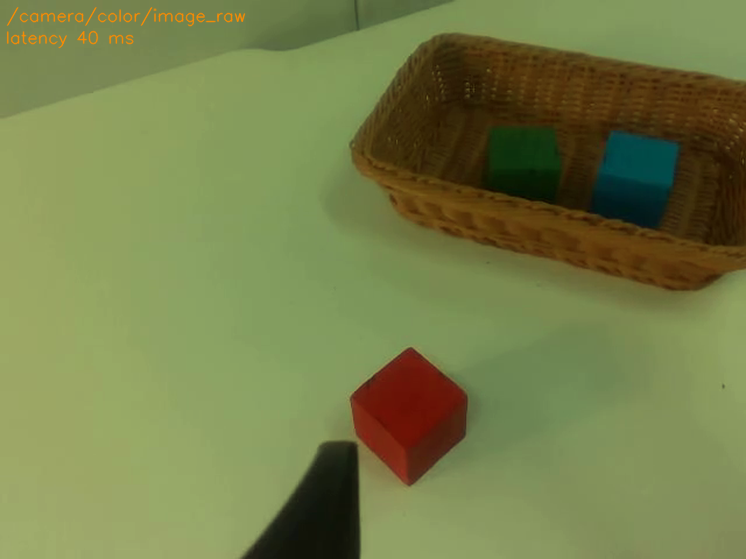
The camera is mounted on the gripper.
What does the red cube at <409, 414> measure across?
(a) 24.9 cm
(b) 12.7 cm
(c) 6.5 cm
(c)
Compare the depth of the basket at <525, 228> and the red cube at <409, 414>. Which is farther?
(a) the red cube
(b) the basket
(b)
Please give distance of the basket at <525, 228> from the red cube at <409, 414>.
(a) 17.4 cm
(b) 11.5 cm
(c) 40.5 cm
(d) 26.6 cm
(a)
